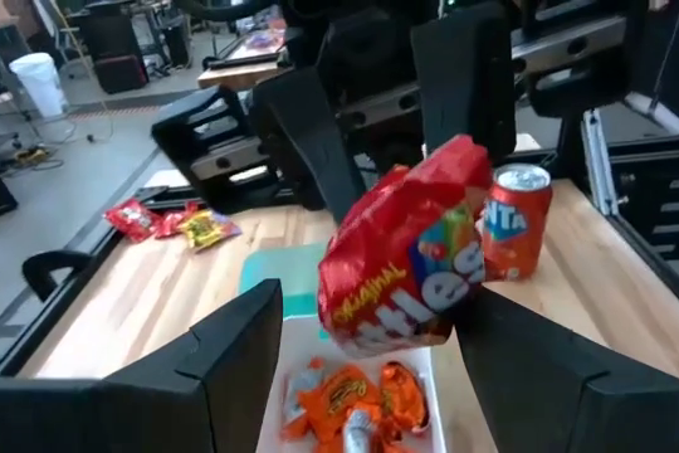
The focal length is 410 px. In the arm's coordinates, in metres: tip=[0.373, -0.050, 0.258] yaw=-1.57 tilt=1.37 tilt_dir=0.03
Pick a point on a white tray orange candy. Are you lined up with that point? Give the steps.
White tray orange candy: at (352, 403)
Where the gripper would land if lowered straight down: (373, 301)
Error right in the image ≈ -0.028 m
Error up in the image ≈ 0.132 m (measured in the arm's xy plane; from this camera angle, the point appears below the landing spot)
Image right, in the arm's axes = (cos(yaw), sin(yaw)) = (cos(-1.57), sin(-1.57)) = (0.001, -1.000)
Image up, in the arm's axes = (-sin(yaw), cos(yaw)) = (1.000, 0.001)
Move = error right × image right + error up × image up = -0.028 × (0.001, -1.000) + 0.132 × (1.000, 0.001) = (0.132, 0.028) m
Target = tip + move = (0.373, -0.050) + (0.132, 0.028) = (0.505, -0.022) m
Length of the move = √(0.132² + 0.028²) = 0.135 m
Lined up (within 0.02 m)? 0.135 ≥ 0.02, so no
